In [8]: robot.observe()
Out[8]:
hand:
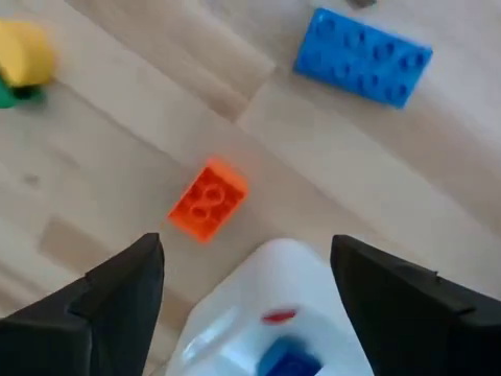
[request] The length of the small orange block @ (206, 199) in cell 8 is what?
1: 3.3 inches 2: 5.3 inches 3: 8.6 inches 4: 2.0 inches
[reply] 4
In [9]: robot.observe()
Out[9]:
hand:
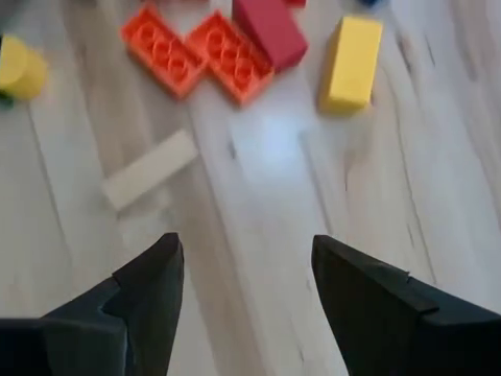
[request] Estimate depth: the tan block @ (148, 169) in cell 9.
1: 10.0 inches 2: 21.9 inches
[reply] 1
